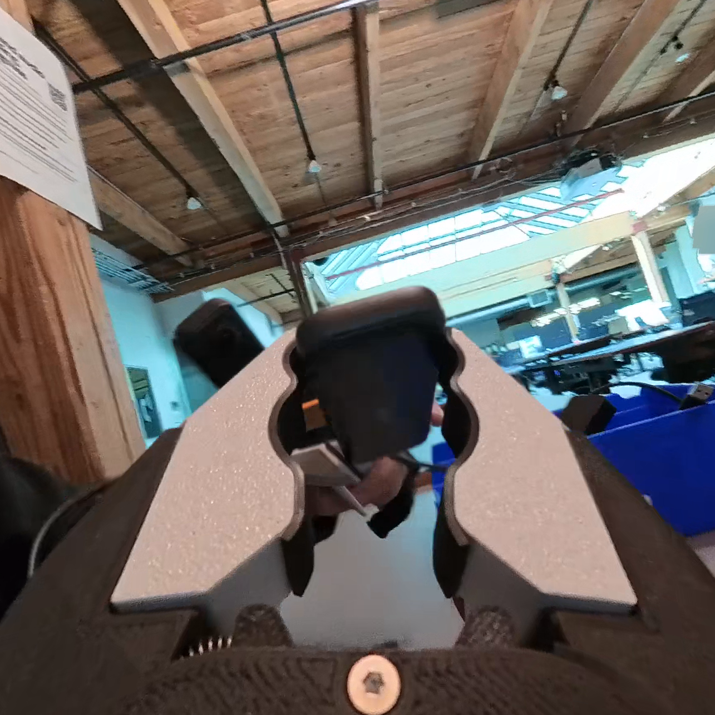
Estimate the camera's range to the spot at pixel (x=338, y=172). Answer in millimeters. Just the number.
5047
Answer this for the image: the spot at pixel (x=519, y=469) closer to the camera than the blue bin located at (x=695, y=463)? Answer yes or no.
yes
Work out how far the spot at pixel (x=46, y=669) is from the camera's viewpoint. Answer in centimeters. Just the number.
5.4
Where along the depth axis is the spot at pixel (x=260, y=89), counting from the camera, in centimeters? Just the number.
358.5
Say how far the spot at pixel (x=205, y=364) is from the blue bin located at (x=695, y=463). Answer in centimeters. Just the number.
38.7
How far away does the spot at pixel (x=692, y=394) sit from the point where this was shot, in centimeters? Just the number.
35.4
